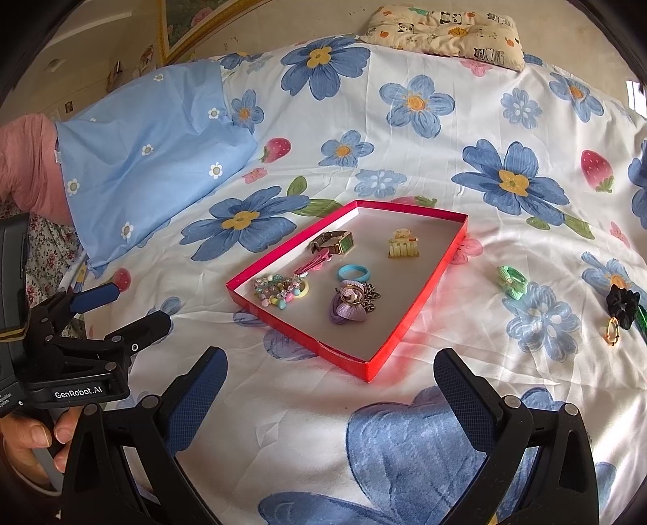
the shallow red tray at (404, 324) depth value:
20.0cm
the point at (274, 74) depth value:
56.2cm
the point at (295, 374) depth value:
19.5cm
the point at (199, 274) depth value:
36.8cm
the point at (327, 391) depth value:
17.8cm
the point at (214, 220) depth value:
51.7cm
